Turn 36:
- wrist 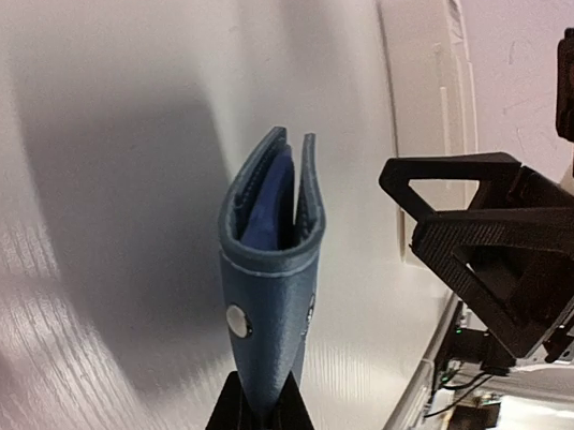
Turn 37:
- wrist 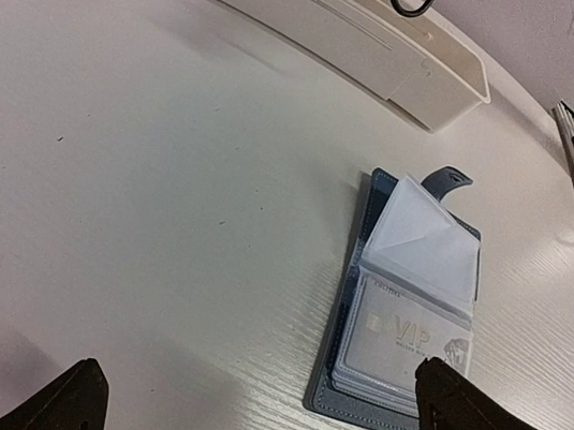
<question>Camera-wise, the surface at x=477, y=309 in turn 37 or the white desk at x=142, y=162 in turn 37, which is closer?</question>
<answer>white desk at x=142, y=162 in turn 37</answer>
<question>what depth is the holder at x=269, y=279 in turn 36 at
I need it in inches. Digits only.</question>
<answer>2.3</answer>
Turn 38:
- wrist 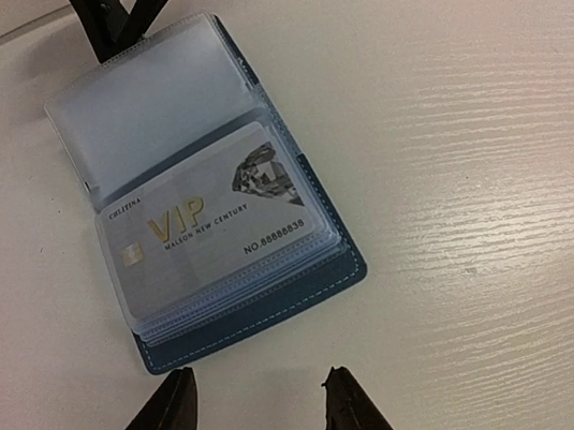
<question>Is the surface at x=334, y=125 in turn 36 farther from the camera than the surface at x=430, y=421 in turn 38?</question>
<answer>Yes</answer>
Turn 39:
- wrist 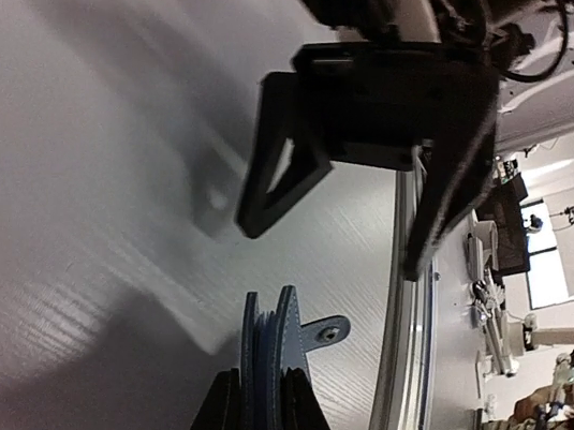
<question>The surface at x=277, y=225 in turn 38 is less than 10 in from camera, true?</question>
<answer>Yes</answer>
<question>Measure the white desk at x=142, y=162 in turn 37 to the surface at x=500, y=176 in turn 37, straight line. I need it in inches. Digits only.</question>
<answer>13.5</answer>
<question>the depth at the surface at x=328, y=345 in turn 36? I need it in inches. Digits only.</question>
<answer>9.2</answer>
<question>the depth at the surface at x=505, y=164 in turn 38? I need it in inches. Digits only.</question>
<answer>5.6</answer>
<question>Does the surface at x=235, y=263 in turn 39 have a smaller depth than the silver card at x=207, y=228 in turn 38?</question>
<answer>No</answer>
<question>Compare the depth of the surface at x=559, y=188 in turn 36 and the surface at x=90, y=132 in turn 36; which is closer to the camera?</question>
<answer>surface at x=90, y=132 in turn 36</answer>
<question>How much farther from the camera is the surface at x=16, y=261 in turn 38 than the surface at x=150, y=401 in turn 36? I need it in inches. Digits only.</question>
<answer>2.2</answer>
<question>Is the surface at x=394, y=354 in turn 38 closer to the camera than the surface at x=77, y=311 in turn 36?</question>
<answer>No</answer>
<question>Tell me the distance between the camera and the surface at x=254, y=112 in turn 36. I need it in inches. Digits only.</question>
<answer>6.2</answer>
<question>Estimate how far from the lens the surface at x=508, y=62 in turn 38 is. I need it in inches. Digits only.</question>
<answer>6.0</answer>
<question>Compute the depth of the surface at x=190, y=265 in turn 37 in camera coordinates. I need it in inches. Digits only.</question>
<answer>6.7</answer>
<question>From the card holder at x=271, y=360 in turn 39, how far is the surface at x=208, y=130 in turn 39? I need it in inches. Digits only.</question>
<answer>5.2</answer>
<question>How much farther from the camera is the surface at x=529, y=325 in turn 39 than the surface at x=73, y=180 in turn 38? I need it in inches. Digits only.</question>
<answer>28.8</answer>
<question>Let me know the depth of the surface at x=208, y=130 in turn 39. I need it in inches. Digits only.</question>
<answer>7.4</answer>
